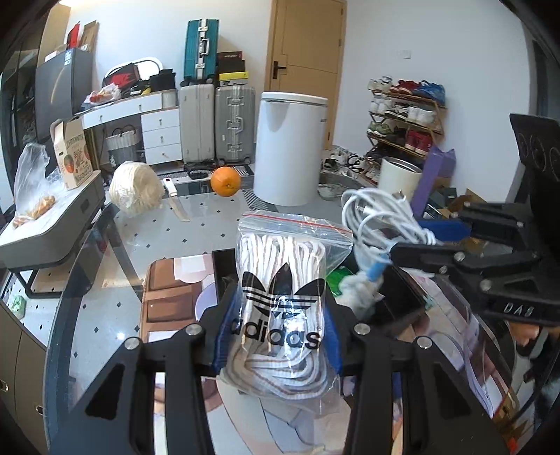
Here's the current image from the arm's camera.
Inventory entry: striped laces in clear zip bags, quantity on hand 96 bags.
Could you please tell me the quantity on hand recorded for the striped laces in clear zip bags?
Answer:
The recorded quantity on hand is 96 bags.
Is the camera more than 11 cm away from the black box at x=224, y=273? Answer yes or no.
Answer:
Yes.
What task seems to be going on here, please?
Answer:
It looks as though robotic grippers are handling bundled laces and bagged items over a black box.
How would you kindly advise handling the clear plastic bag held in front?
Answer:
Grip it gently to avoid tearing.
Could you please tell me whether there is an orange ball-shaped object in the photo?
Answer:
Yes, there is a round orange object on the table.
